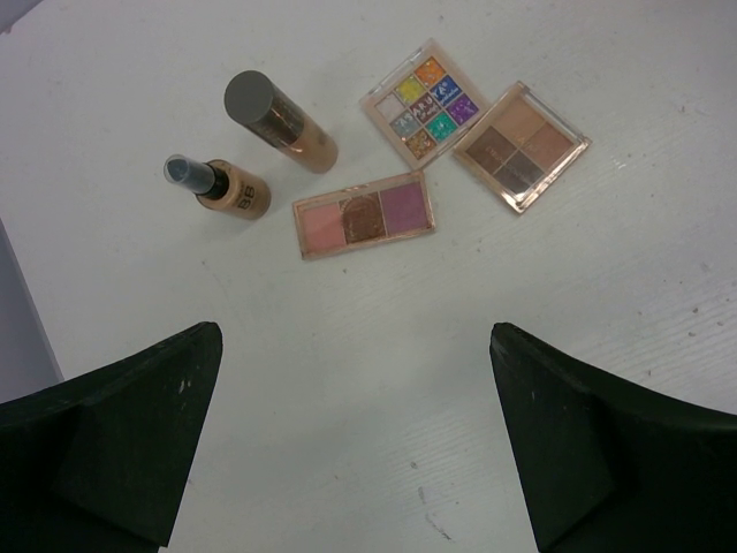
What's the sideways correction so the jaws line up with the many-coloured palette at (426,104)? Round it.
=> 5 cm right.
What's the sideways correction so the jaws line up with the pink palette at (387,210)? Round it.
=> 2 cm right.
What's the sideways correction so the jaws line up with the brown-toned palette at (521,146)? Round it.
=> 11 cm right.
